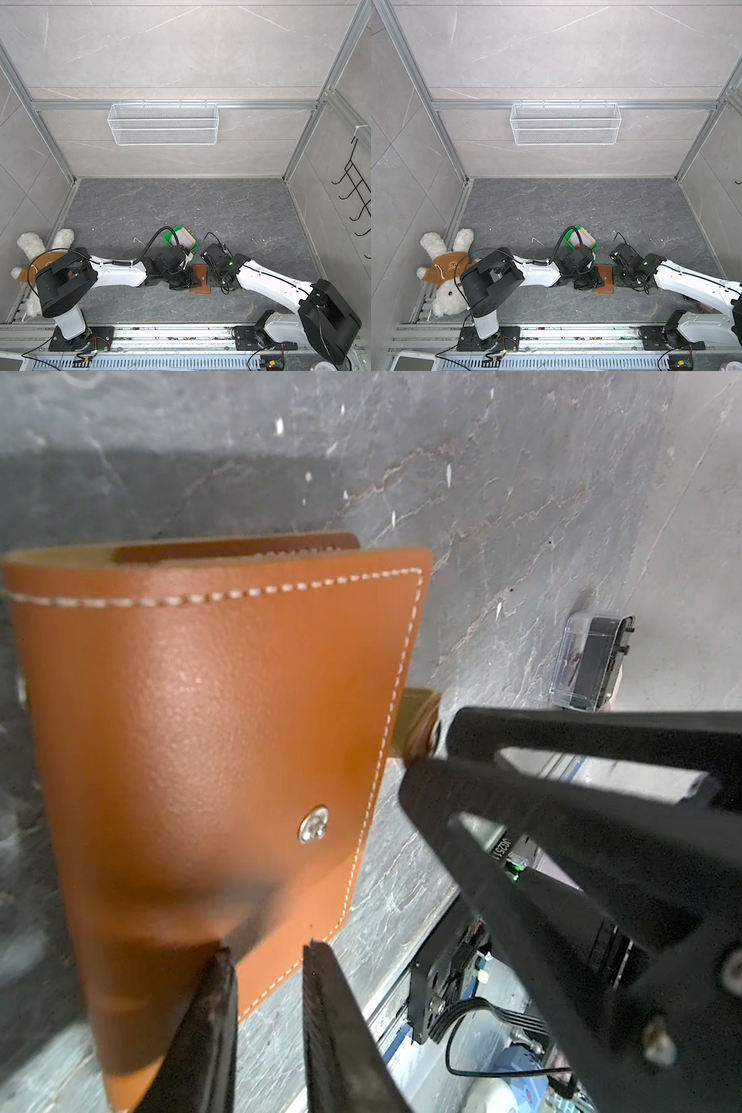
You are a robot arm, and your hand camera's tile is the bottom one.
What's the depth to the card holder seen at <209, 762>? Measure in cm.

6.5

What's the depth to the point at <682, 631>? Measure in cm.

50.3

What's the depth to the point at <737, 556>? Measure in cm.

46.1

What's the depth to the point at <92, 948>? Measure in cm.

6.5

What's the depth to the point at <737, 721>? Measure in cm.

12.3

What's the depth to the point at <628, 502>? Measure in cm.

36.9

